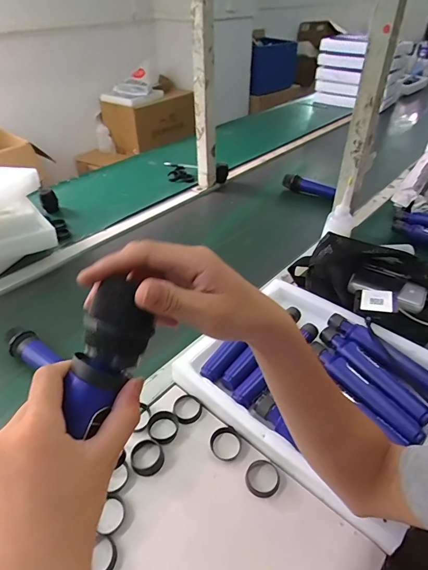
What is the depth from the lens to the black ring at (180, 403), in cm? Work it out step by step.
Edge pixels: (187, 393), (187, 424)
Physical size across the line of sight ≈ 4.7 cm
Size in pixels = 424 − 393 = 31 px
Focal length ≈ 370 px
Distance = focal length × physical size ÷ size in pixels = 370 × 4.7 ÷ 31 = 56.1 cm
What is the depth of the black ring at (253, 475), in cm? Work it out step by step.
Edge pixels: (262, 459), (262, 498)
Physical size across the line of sight ≈ 5.1 cm
Size in pixels = 498 − 459 = 39 px
Distance = focal length × physical size ÷ size in pixels = 370 × 5.1 ÷ 39 = 48.4 cm
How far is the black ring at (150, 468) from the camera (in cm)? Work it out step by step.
Edge pixels: (147, 439), (147, 477)
Physical size across the line of sight ≈ 5.1 cm
Size in pixels = 477 − 439 = 38 px
Distance = focal length × physical size ÷ size in pixels = 370 × 5.1 ÷ 38 = 49.7 cm
